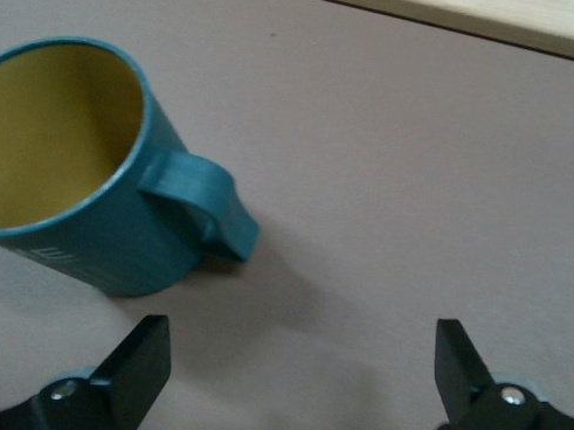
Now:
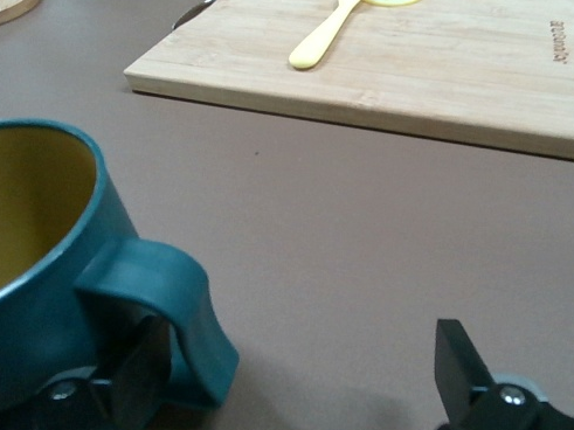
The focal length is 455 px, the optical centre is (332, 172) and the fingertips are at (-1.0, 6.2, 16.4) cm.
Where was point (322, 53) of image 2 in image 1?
out of view
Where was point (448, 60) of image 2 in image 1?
out of view
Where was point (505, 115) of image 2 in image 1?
[514, 8]
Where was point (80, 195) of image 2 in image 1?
[129, 110]
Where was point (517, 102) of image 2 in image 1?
out of view
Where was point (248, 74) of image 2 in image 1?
out of view
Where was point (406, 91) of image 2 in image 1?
out of view
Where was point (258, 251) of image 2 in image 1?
[275, 135]
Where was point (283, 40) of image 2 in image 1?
out of view
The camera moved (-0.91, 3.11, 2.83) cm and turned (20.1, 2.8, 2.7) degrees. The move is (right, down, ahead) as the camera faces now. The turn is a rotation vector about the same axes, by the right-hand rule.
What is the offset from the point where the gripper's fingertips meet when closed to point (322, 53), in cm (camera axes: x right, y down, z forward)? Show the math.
Match in image 1: out of view, so can't triangulate
Depth by eye ≈ 32.8 cm
Right of the camera = (x − centre x) × depth ÷ focal length = (322 − 332) × 32.8 ÷ 455 = -0.7 cm
Down from the camera = (y − centre y) × depth ÷ focal length = (53 − 172) × 32.8 ÷ 455 = -8.6 cm
Offset = (right, down, depth) − fingertips = (-0.7, -8.6, 32.8) − (-1.0, 6.2, 16.4) = (0.3, -14.8, 16.4) cm
Is that point where the fingertips would close? no
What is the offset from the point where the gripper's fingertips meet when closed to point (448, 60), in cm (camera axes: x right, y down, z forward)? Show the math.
Match in image 1: out of view, so can't triangulate
Depth by eye ≈ 32.4 cm
Right of the camera = (x − centre x) × depth ÷ focal length = (448 − 332) × 32.4 ÷ 455 = 8.3 cm
Down from the camera = (y − centre y) × depth ÷ focal length = (60 − 172) × 32.4 ÷ 455 = -8.0 cm
Offset = (right, down, depth) − fingertips = (8.3, -8.0, 32.4) − (-1.0, 6.2, 16.4) = (9.3, -14.2, 16.0) cm
Is that point where the fingertips would close? no
